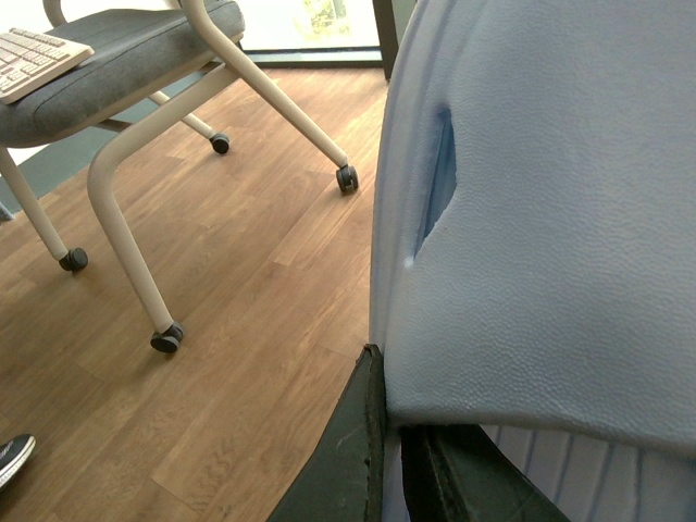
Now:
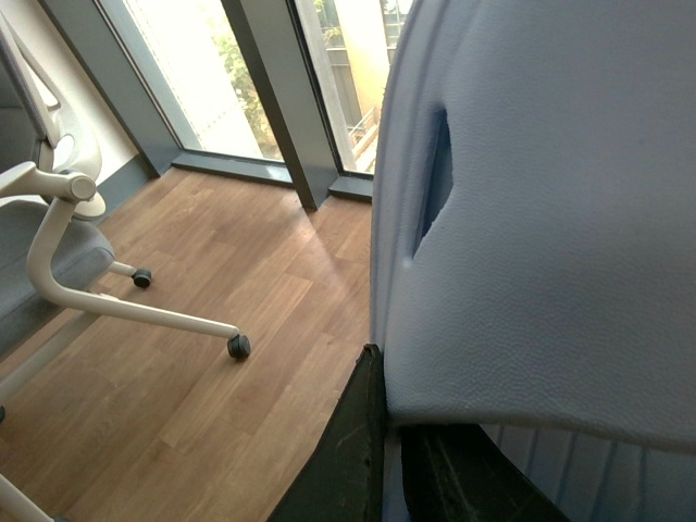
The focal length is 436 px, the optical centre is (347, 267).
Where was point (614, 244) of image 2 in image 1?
moved
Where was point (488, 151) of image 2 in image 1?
moved
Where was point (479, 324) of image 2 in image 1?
moved
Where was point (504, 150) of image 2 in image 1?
moved
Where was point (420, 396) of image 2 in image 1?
on the gripper
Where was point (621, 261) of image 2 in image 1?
moved
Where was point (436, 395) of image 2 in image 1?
on the gripper
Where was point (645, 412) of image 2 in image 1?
on the gripper
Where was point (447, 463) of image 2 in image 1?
on the gripper
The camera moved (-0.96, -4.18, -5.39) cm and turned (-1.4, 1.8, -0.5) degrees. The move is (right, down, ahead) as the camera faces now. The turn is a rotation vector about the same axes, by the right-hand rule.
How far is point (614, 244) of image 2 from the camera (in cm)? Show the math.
In image 1: it moved, so can't triangulate
Depth ~ 5.9 cm
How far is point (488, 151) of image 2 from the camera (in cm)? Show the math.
In image 1: it moved, so can't triangulate
Depth ~ 6.7 cm
